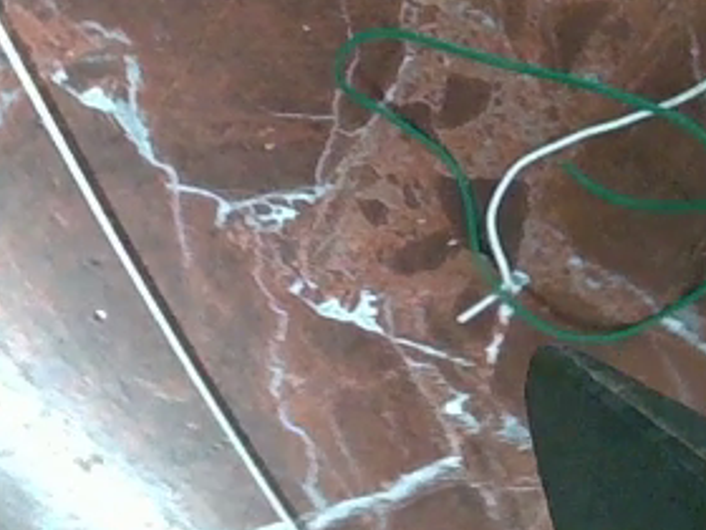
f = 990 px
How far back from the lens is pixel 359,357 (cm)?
Close to 29 cm.
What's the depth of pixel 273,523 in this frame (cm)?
Maybe 29 cm.
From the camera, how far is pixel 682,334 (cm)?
Depth: 29 cm.
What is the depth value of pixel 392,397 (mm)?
289 mm.
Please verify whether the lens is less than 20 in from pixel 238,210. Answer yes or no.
Yes
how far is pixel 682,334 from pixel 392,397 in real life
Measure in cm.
Roughly 8 cm.
